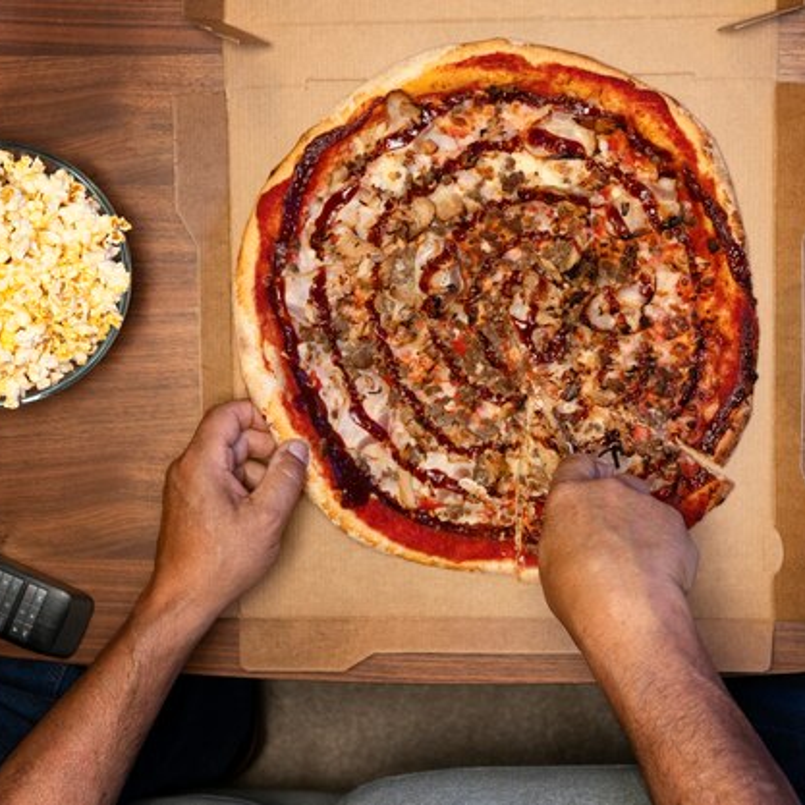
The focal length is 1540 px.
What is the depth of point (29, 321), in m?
0.99
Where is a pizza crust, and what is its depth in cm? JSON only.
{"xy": [257, 244], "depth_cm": 102.7}
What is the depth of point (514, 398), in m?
1.05
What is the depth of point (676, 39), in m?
1.01
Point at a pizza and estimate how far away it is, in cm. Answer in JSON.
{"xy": [497, 300], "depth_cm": 104.6}
